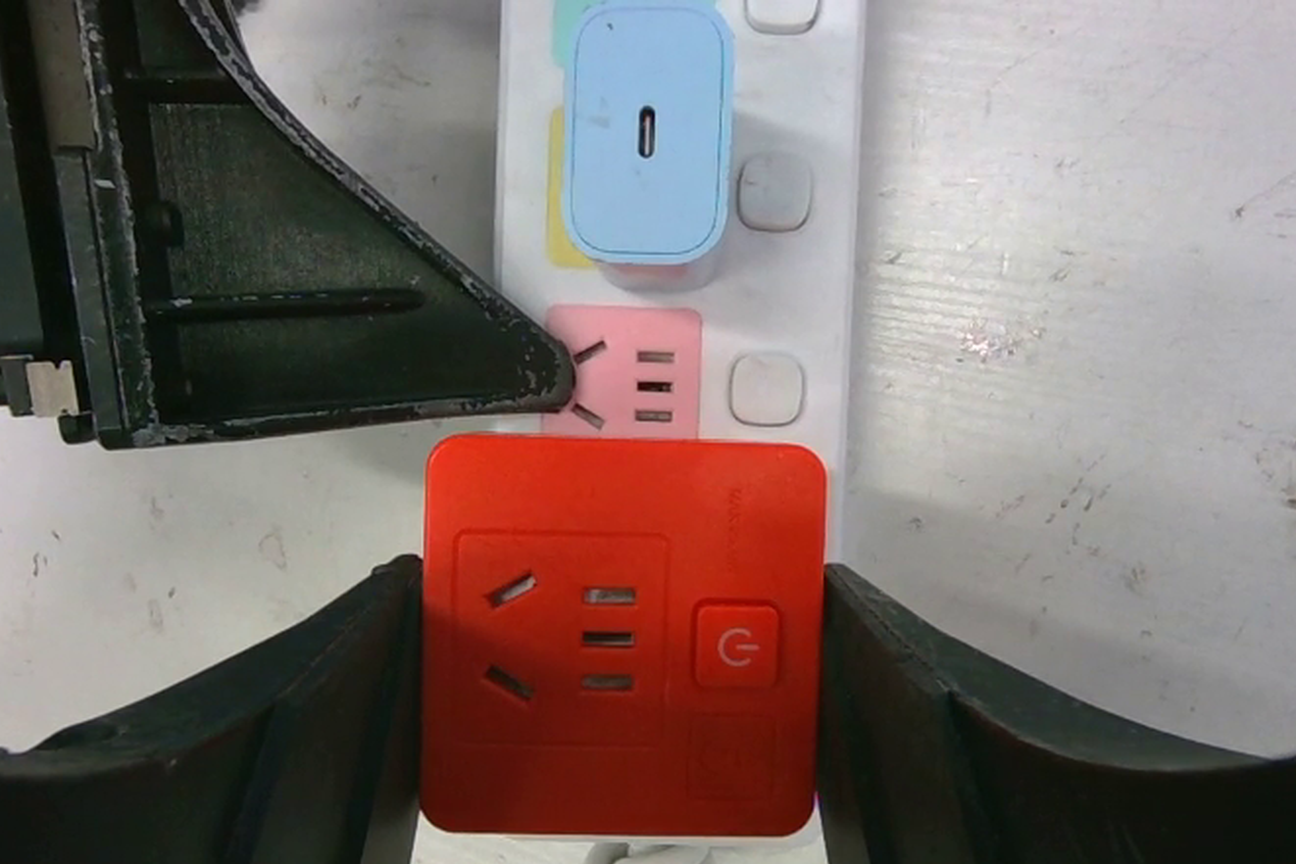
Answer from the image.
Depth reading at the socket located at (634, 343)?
about 0.192 m
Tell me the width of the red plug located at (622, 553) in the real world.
about 0.057 m
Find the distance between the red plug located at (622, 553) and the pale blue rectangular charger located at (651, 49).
about 0.087 m
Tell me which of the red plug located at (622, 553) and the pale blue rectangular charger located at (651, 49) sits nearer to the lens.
the red plug
